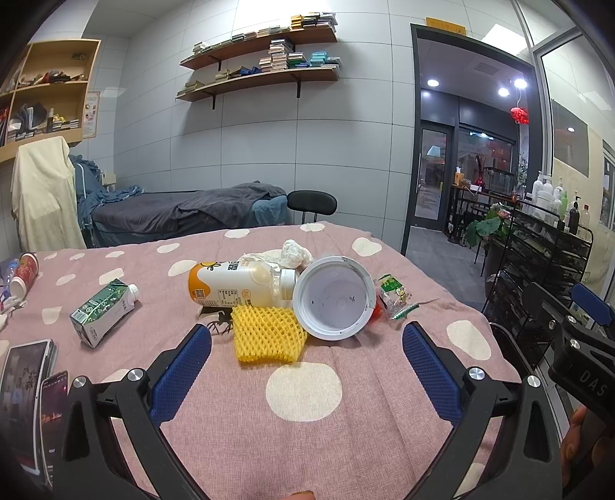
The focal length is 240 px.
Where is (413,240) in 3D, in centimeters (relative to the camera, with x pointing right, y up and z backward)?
(166.8, 29.1, -349.9)

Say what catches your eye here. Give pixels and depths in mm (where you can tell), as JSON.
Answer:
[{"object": "pink dotted tablecloth", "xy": [300, 389], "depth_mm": 183}, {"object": "green snack wrapper", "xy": [391, 294], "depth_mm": 282}, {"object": "black chair", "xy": [311, 202], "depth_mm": 1361}, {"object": "red can", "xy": [23, 273]}, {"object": "green milk carton", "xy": [102, 312]}, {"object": "yellow foam net", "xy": [266, 332]}]

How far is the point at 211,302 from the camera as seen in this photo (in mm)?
278

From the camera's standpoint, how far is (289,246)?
38.8cm

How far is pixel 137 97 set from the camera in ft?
5.04

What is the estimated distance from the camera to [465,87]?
2.63m

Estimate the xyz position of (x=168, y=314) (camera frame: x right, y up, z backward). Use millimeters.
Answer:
(-206, -82, -297)

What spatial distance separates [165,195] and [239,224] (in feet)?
3.64

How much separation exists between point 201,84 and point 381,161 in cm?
140.9

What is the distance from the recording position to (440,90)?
121.27 inches

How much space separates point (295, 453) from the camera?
12.6cm

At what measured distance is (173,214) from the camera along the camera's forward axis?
3.084 feet

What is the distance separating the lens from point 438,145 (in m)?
3.62

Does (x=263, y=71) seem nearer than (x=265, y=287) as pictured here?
No

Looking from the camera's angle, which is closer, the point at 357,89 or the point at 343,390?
the point at 343,390

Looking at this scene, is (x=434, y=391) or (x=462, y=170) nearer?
(x=434, y=391)

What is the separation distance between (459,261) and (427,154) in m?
2.26

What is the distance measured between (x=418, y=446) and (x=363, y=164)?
1429 mm
